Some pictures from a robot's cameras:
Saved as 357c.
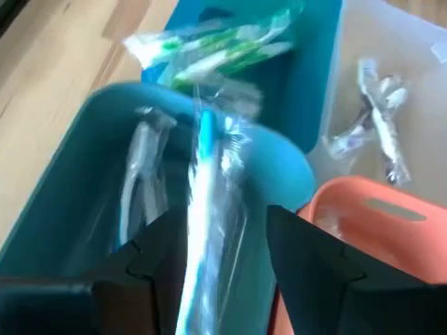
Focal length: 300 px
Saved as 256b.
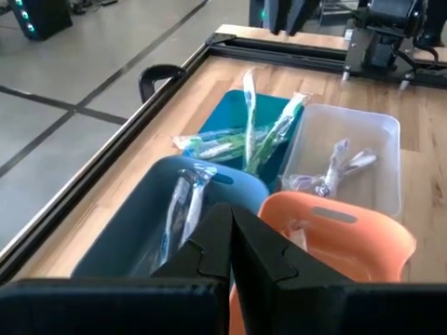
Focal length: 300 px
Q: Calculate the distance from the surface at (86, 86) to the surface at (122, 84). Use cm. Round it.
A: 30 cm
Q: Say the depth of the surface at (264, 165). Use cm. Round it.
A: 47 cm
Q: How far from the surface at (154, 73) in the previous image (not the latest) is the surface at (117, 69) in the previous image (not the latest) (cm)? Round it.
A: 9 cm
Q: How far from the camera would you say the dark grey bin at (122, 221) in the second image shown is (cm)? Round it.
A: 32 cm
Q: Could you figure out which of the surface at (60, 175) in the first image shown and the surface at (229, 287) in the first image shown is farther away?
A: the surface at (229, 287) in the first image shown
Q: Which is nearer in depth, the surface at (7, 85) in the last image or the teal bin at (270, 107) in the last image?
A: the teal bin at (270, 107) in the last image
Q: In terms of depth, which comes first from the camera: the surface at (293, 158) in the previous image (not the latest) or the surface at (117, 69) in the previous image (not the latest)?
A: the surface at (293, 158) in the previous image (not the latest)
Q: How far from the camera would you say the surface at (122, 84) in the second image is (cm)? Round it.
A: 231 cm
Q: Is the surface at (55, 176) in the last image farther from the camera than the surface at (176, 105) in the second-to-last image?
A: yes
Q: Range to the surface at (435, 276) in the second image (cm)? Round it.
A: 35 cm
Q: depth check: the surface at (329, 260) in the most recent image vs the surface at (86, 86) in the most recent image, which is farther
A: the surface at (86, 86) in the most recent image
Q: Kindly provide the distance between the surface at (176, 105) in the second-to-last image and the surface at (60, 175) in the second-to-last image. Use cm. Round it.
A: 8 cm
